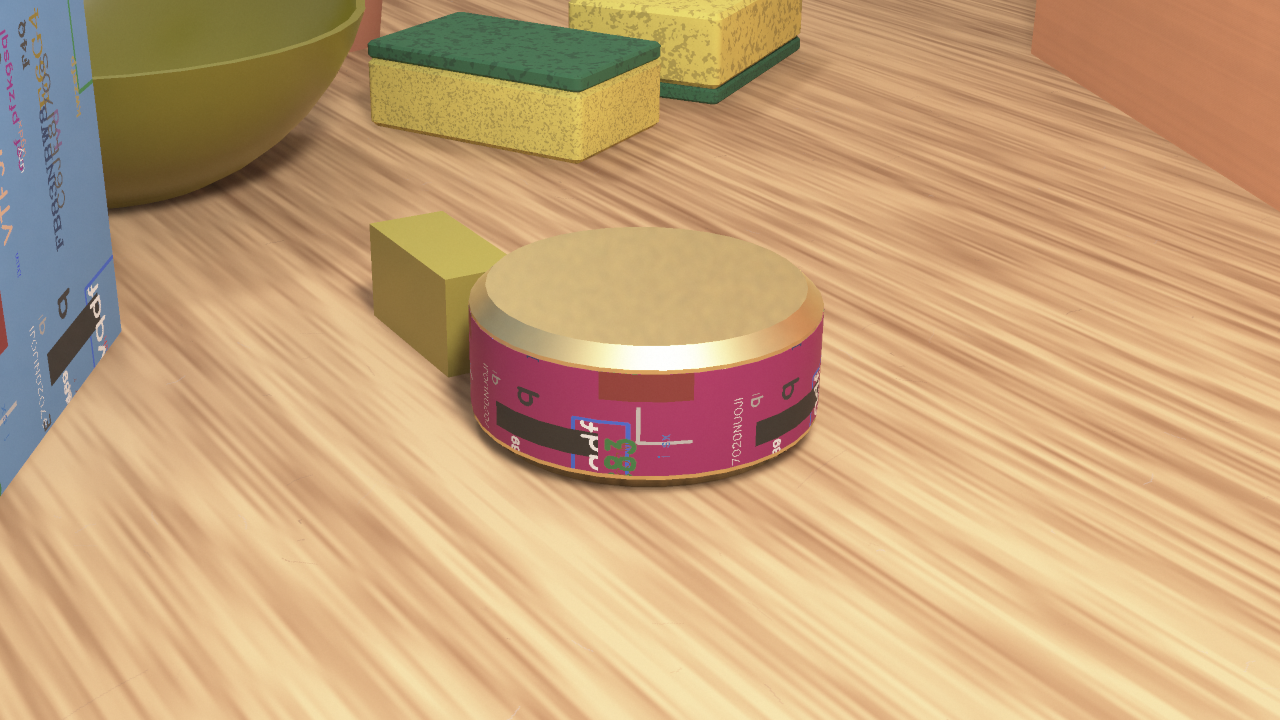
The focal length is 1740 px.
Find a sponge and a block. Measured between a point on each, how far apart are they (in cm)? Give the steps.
Sponge: at (515, 85), depth: about 61.2 cm
Block: at (429, 283), depth: about 44.5 cm
Offset across the image: about 7.8 cm
Depth offset = 61.2 - 44.5 = 16.7 cm
Total distance = sqrt(offset across the image^2 + depth offset^2) = sqrt(7.8^2 + 16.7^2) = 18.4 cm
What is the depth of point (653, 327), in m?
0.390
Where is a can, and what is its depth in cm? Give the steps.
Position in the image: (645, 355)
Opposite edges: (470, 356), (820, 356)
Apparent size = 820 - 470 = 350 px
Actual size: about 8.2 cm
Distance from the camera = focal length * actual size / apparent size = 1740 * 8.2 / 350 = 40.8 cm
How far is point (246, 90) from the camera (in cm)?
52.6
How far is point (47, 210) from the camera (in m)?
0.410
